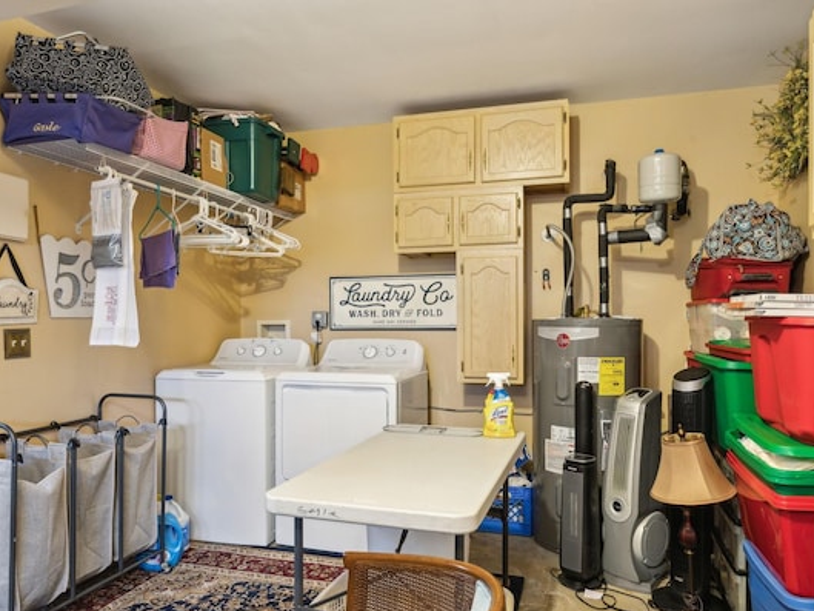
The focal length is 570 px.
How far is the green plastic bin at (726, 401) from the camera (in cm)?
230.9
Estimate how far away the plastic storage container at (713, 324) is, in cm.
277.1
